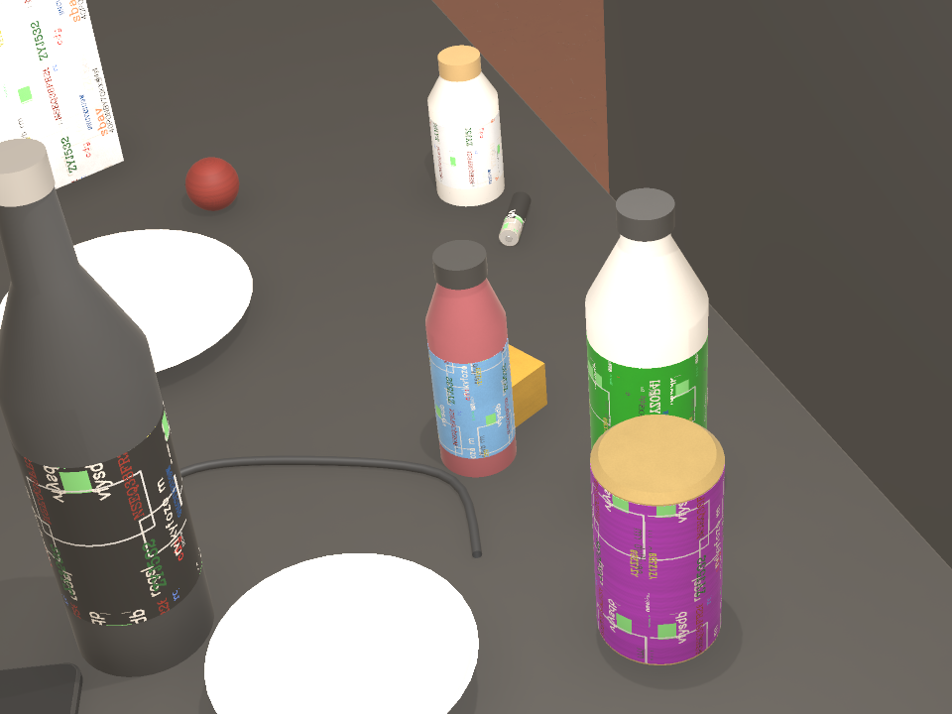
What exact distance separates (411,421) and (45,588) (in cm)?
24.2

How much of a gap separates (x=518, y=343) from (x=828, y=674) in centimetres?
33.1

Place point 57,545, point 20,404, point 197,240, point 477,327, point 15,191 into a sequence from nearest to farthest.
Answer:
point 15,191 → point 20,404 → point 57,545 → point 477,327 → point 197,240

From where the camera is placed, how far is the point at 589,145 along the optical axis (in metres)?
2.747

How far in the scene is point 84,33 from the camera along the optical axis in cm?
124.8

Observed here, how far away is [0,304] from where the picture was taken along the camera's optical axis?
114.5 centimetres

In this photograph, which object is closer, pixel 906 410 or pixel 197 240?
pixel 197 240

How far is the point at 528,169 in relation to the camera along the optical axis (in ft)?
4.158

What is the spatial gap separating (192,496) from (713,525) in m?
0.339

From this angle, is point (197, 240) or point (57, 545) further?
point (197, 240)

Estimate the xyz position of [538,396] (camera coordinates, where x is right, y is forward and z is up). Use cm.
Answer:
(3.9, 103.7, -2.4)

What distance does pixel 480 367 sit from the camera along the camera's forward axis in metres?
0.949

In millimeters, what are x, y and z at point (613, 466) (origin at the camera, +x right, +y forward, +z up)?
(67, 816, -53)

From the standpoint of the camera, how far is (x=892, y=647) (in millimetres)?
872

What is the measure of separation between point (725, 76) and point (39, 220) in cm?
99.7

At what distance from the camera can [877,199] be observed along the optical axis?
141.6 centimetres

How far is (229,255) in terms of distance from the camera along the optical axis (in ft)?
3.849
